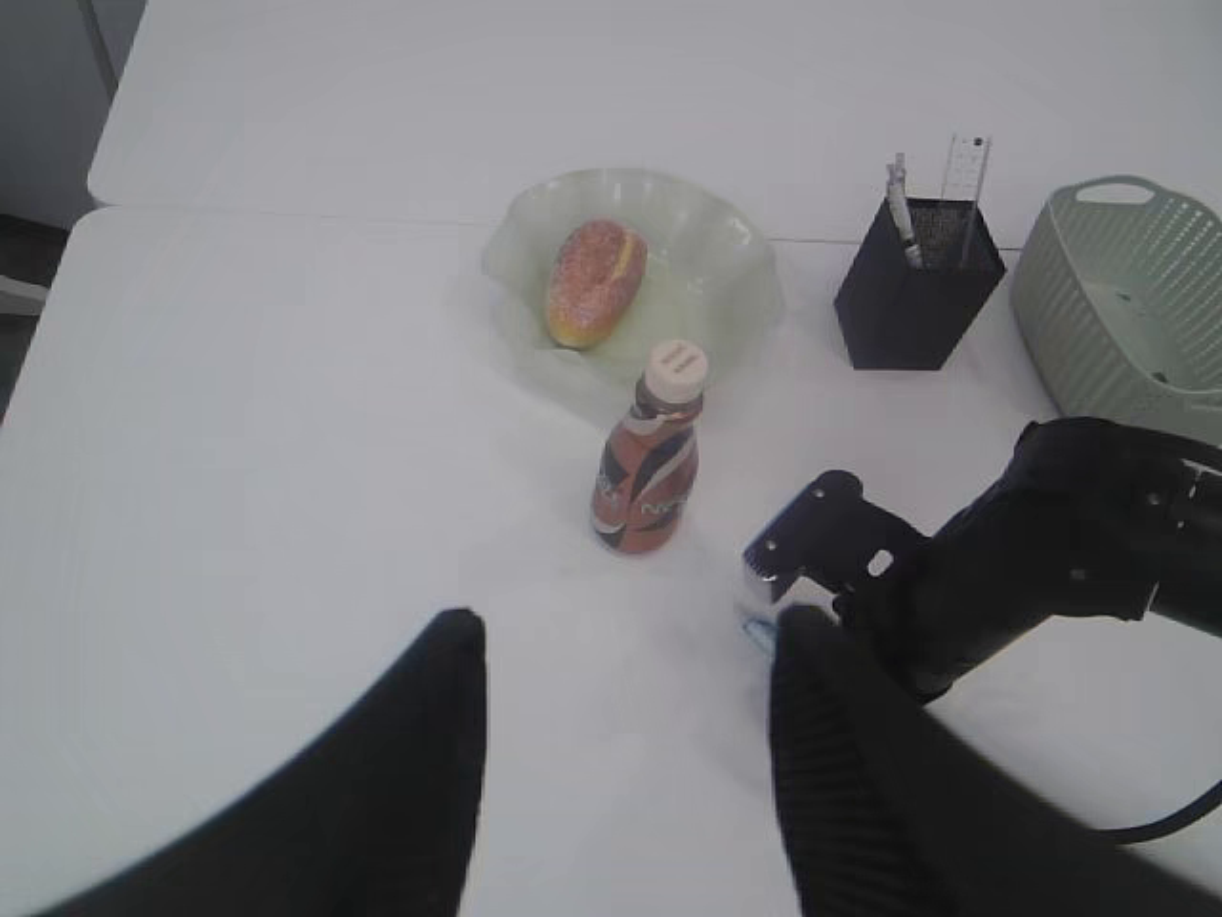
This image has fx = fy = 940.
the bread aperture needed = 2.3in
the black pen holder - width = 3.7in
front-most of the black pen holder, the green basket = The black pen holder
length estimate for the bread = 3.8in
